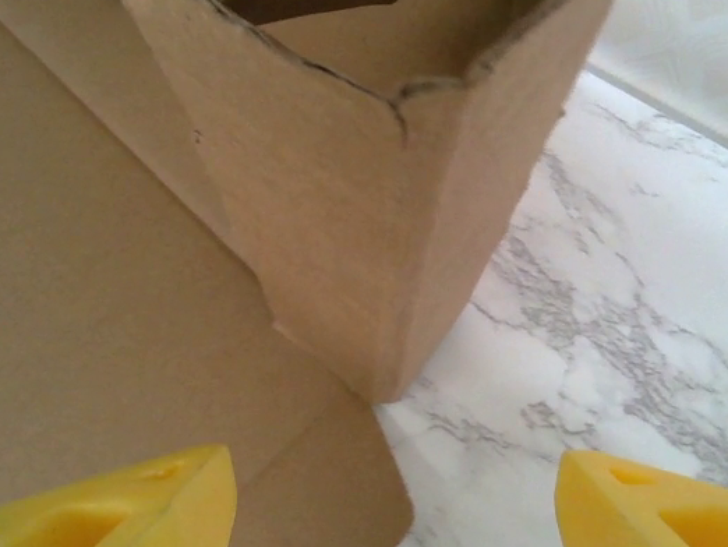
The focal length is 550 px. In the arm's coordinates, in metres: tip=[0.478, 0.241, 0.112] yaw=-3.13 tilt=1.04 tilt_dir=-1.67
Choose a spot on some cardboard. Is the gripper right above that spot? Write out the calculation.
Cardboard: at (112, 342)
Going straight down, the gripper lands at: (345, 545)
Gap right in the picture ≈ -0.084 m
Gap up in the picture ≈ 0.061 m
Picture right, in the arm's axes = (cos(yaw), sin(yaw)) = (cos(-3.13), sin(-3.13)) = (-1.000, -0.012)
Picture up, in the arm's axes = (-sin(yaw), cos(yaw)) = (0.012, -1.000)
Move = gap right × picture right + gap up × picture up = -0.084 × (-1.000, -0.012) + 0.061 × (0.012, -1.000) = (0.085, -0.060) m
Goal = tip + move = (0.478, 0.241) + (0.085, -0.060) = (0.563, 0.181) m
Distance to move = √(0.085² + (-0.060)²) = 0.104 m
Lined up (within 0.02 m)? 0.104 ≥ 0.02, so no
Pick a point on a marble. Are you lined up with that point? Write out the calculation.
Marble: at (651, 317)
Going straight down, the gripper lands at: (345, 545)
Gap right in the picture ≈ 0.125 m
Gap up in the picture ≈ 0.089 m
Picture right, in the arm's axes = (cos(yaw), sin(yaw)) = (cos(-3.13), sin(-3.13)) = (-1.000, -0.012)
Picture up, in the arm's axes = (-sin(yaw), cos(yaw)) = (0.012, -1.000)
Move = gap right × picture right + gap up × picture up = 0.125 × (-1.000, -0.012) + 0.089 × (0.012, -1.000) = (-0.124, -0.090) m
Goal = tip + move = (0.478, 0.241) + (-0.124, -0.090) = (0.354, 0.151) m
Distance to move = √((-0.124)² + (-0.090)²) = 0.153 m
Lined up (within 0.02 m)? 0.153 ≥ 0.02, so no
